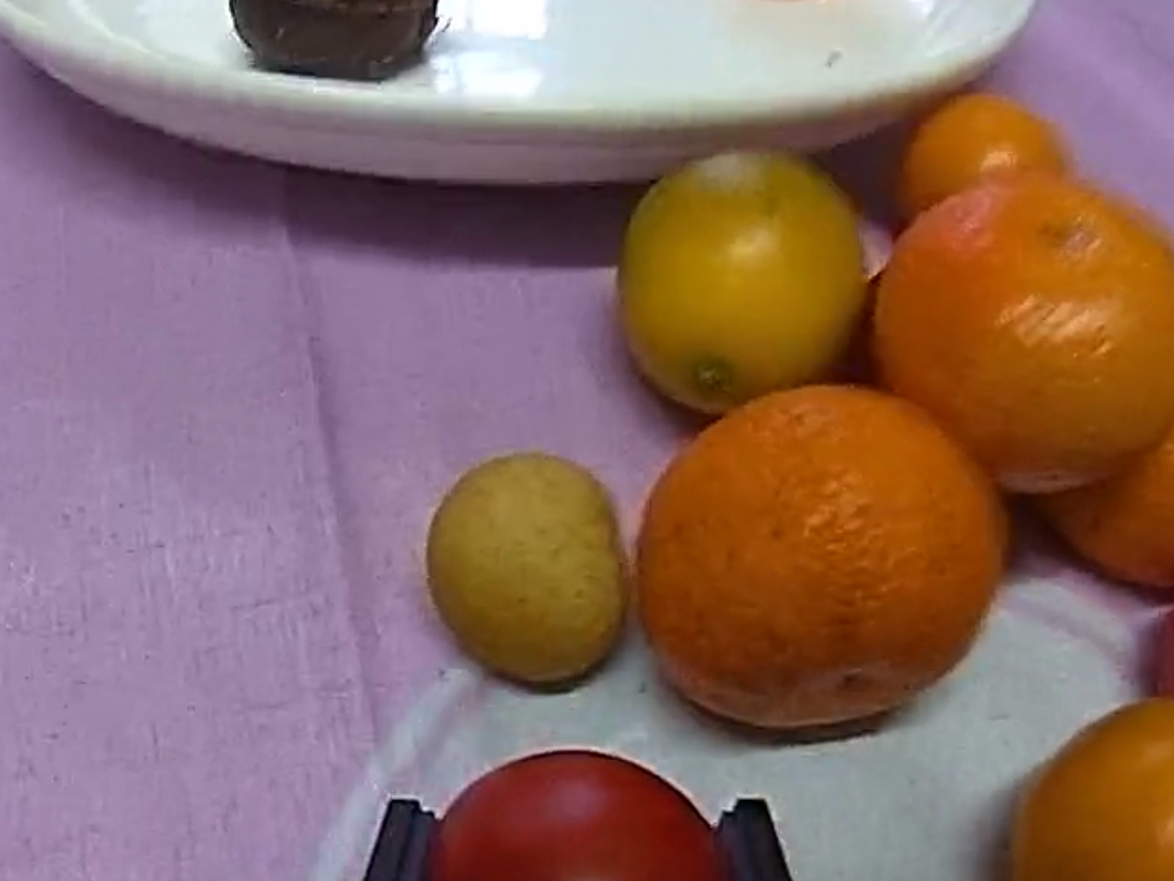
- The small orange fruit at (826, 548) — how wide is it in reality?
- 1.7in
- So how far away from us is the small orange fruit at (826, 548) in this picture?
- 4.8in
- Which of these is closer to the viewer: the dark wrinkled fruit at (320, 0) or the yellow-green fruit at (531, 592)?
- the yellow-green fruit
